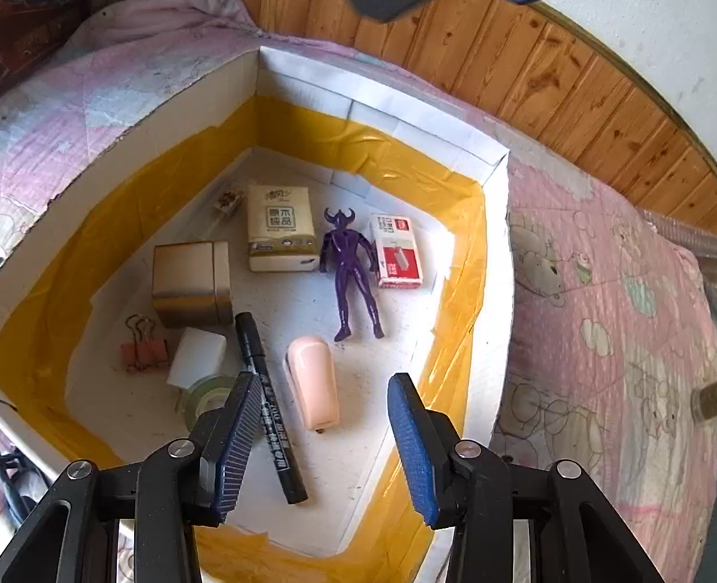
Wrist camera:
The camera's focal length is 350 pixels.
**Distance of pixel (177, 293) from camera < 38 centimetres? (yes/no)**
Yes

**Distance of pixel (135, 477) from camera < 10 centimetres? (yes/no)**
Yes

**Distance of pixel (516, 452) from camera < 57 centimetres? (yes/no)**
Yes

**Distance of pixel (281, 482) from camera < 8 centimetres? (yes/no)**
No

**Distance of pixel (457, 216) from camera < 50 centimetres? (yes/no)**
Yes

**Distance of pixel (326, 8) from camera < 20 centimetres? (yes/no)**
No

